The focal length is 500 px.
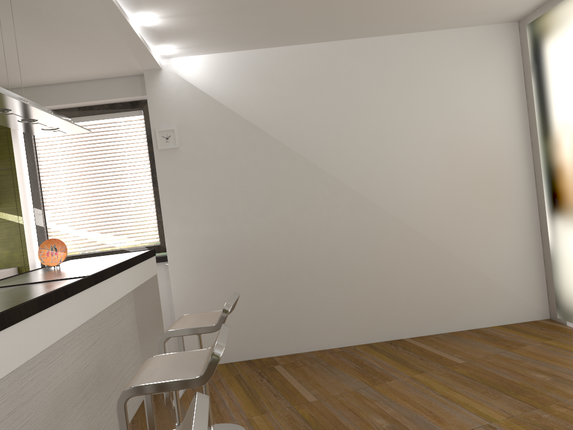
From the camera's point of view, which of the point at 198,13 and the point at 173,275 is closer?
the point at 198,13

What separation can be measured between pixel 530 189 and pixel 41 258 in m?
4.10

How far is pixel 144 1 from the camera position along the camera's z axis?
10.4 feet

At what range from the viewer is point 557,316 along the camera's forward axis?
4451mm

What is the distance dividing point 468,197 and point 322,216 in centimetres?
136

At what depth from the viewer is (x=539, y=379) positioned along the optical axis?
10.8 feet

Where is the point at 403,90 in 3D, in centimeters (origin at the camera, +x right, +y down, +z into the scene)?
(106, -113, 449)

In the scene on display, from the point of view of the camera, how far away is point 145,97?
4.56 meters

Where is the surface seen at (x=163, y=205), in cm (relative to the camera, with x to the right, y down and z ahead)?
(-109, -9, 440)

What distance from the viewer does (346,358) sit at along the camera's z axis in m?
4.20

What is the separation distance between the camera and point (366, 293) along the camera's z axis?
452 cm

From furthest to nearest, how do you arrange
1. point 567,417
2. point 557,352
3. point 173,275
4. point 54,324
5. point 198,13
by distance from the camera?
1. point 173,275
2. point 557,352
3. point 198,13
4. point 567,417
5. point 54,324

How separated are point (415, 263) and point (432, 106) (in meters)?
1.43

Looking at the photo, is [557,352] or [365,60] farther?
[365,60]

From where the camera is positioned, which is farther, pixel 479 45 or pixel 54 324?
pixel 479 45

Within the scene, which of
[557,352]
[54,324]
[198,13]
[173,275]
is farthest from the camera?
[173,275]

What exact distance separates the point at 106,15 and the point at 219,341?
2.24 meters

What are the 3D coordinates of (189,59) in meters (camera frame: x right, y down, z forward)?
(-0.85, -1.37, 4.39)

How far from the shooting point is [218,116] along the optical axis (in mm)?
4412

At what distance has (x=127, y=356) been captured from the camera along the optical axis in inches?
139

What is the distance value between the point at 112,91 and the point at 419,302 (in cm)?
338

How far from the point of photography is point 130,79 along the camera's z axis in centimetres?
447

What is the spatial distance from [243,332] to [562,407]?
2.54 m
